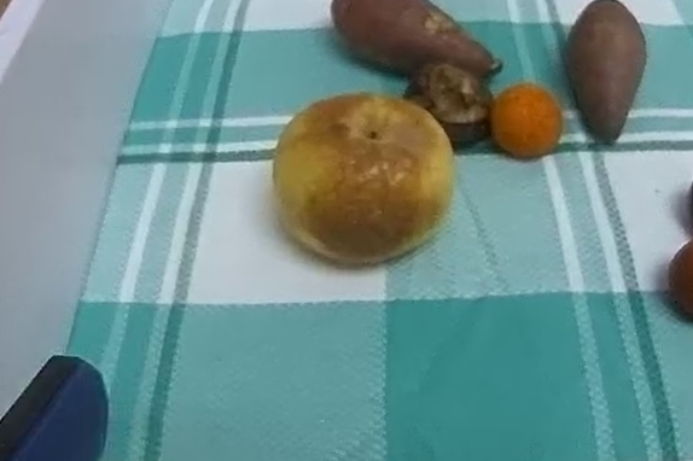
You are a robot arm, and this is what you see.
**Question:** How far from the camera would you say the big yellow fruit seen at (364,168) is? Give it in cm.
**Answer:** 25.6 cm

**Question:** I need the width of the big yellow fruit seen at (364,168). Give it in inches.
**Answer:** 2.6 in

